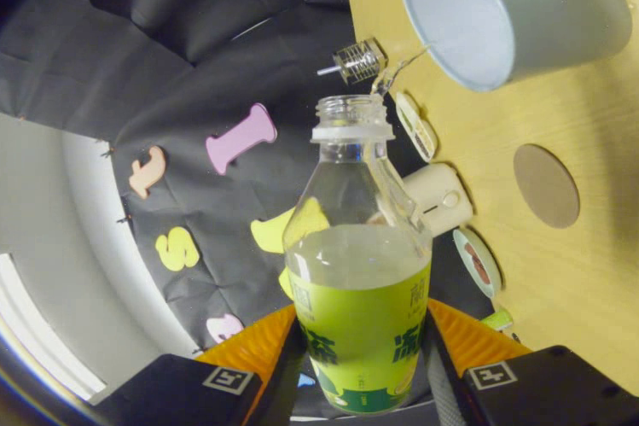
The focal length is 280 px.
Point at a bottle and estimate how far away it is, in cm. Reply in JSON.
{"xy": [358, 239], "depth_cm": 9.6}
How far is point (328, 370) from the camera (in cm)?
10.8
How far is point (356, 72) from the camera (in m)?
0.55
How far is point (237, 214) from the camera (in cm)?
89.9
